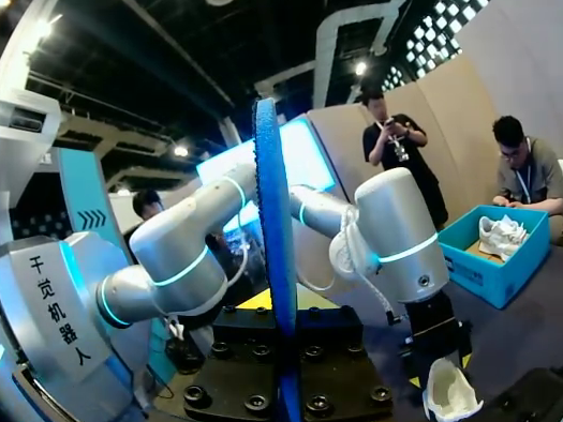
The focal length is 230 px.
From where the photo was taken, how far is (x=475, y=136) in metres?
1.618

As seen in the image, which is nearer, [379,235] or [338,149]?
[379,235]

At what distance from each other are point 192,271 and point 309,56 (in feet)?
16.788

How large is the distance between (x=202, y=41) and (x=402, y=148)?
3514 millimetres

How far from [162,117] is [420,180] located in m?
4.767

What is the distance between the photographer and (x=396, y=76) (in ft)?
13.814

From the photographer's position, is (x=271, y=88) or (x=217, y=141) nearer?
(x=271, y=88)

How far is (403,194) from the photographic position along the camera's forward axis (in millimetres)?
262

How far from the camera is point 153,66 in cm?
279.7

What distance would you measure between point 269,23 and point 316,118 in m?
2.690

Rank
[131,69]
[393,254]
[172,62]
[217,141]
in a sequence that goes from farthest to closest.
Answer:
[217,141]
[172,62]
[131,69]
[393,254]

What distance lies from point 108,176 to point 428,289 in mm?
6241

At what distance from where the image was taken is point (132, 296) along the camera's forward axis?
1.070 feet

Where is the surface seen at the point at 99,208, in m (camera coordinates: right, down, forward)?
(-2.063, -0.007, 1.939)

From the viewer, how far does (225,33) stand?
9.412 feet

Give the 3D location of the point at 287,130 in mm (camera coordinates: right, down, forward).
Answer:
(53, -698, 1862)

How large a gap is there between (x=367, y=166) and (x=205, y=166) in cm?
146.3

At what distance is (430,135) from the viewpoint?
1991 mm

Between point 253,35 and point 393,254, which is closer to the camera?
point 393,254

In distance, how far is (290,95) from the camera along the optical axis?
16.777ft

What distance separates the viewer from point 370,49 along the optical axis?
4.032 meters

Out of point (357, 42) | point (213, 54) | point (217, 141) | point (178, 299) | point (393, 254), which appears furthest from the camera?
point (217, 141)

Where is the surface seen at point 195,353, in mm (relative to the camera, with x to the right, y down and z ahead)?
(-943, 1565, 1975)
